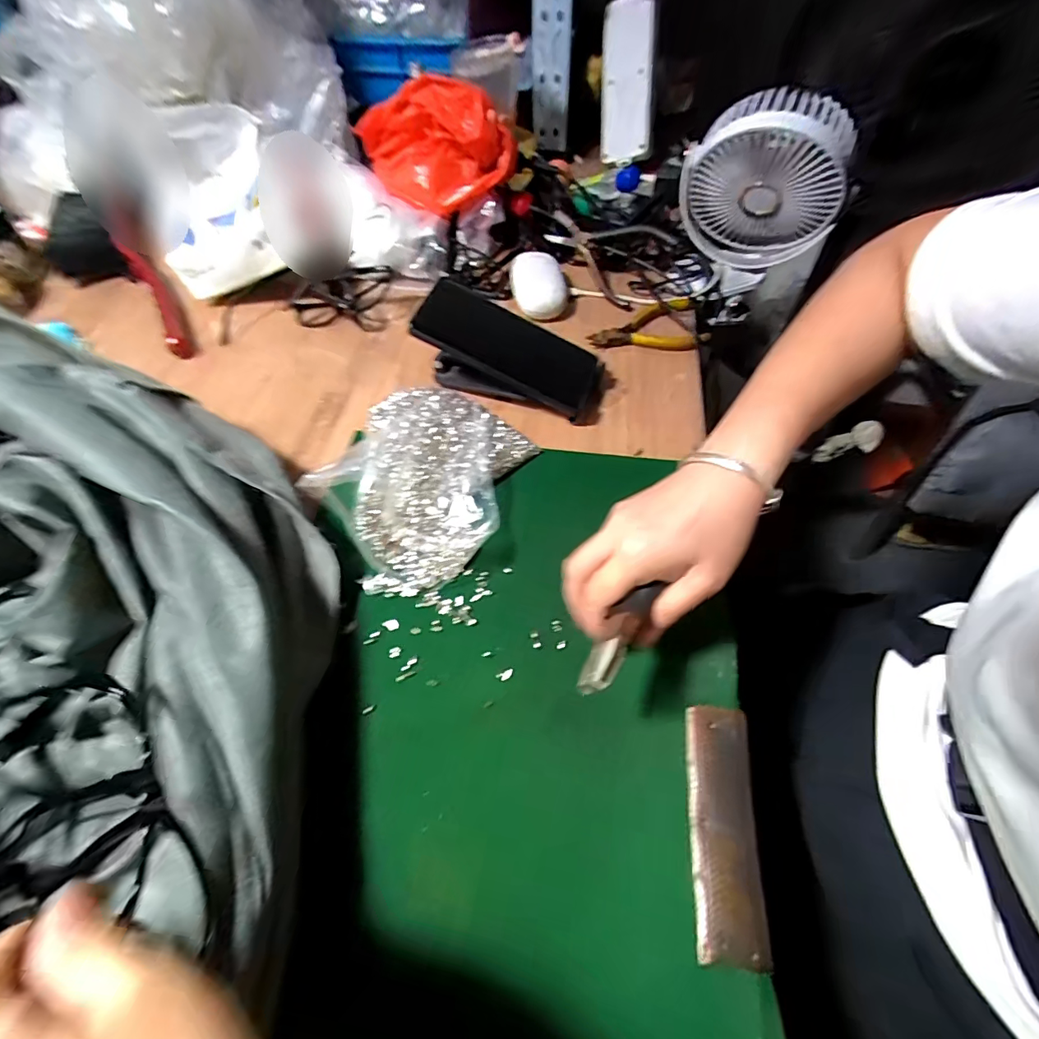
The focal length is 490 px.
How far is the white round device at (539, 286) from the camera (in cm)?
53.5
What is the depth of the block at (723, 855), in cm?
26.4
